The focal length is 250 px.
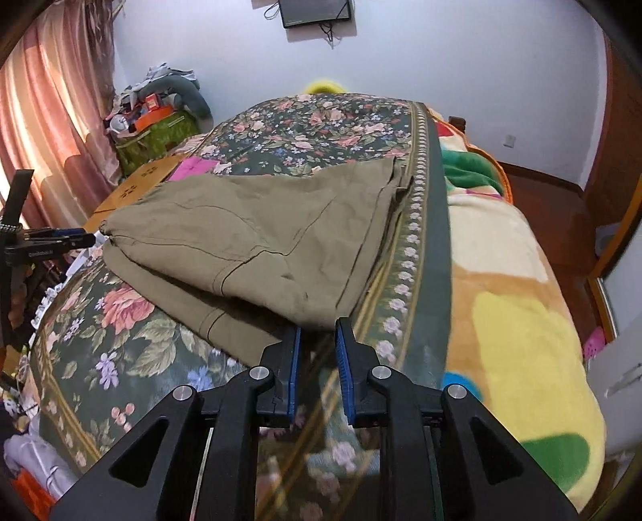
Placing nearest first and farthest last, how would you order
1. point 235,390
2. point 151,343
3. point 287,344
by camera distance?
point 235,390
point 287,344
point 151,343

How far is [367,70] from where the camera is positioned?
110.7 cm

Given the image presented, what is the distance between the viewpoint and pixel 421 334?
0.146m

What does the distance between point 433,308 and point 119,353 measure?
0.217m

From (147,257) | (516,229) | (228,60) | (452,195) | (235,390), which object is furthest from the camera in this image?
(228,60)

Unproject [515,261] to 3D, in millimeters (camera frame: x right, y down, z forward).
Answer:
(191, -4, 178)

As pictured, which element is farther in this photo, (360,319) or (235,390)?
(360,319)

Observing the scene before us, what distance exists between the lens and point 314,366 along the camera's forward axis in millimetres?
131

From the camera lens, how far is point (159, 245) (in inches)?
6.70

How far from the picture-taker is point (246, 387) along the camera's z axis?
0.070m

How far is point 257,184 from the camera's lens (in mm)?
340

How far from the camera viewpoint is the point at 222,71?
48.38 inches

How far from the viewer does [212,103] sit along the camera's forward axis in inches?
56.34

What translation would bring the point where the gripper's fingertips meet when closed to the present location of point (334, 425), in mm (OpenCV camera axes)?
(9, 43, -23)

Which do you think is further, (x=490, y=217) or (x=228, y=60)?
(x=228, y=60)

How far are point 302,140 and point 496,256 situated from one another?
460mm

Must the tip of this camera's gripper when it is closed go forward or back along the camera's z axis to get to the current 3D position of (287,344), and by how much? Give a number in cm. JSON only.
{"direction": "back", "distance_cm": 3.0}

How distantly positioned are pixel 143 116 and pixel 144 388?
1815 millimetres

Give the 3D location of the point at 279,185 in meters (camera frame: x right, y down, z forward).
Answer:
(-0.049, -0.113, 0.337)

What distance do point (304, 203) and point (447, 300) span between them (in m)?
0.194

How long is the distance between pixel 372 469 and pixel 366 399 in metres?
0.059

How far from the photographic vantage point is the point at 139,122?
3.717ft

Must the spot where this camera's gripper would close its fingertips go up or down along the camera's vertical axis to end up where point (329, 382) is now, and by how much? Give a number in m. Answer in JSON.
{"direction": "down", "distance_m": 0.027}

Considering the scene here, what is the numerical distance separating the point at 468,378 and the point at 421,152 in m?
0.395

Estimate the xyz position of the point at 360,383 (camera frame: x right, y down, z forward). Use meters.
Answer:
(0.016, 0.040, 0.076)

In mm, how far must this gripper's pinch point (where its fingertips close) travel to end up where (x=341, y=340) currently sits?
31

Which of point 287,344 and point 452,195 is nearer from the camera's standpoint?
point 287,344
